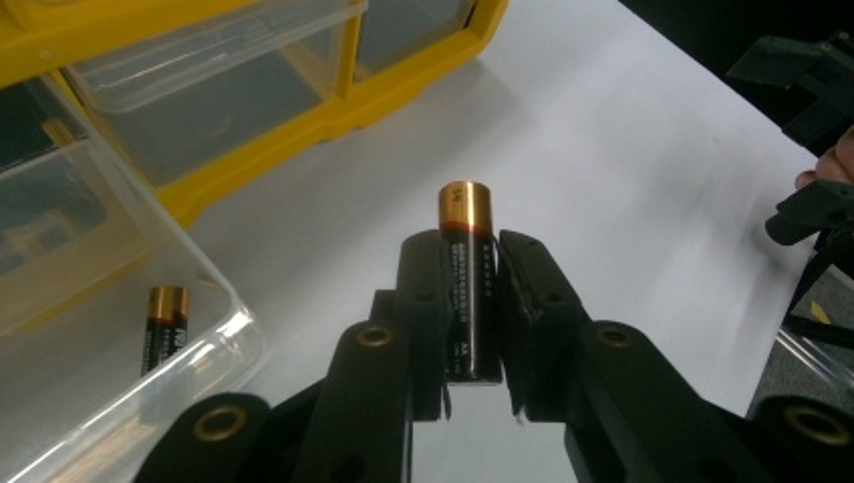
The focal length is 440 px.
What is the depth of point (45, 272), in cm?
15.2
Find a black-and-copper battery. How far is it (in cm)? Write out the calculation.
Location: (472, 367)
Endpoints: (465, 181), (473, 382)
Span in pixels = sqrt((473 - 465)**2 + (382 - 181)**2) = 201 px
Physical span ~ 4.2 cm
Depth = focal length * physical span / span in pixels = 440 * 4.2 / 201 = 9.2 cm
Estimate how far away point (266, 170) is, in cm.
23.3
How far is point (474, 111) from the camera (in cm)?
31.1
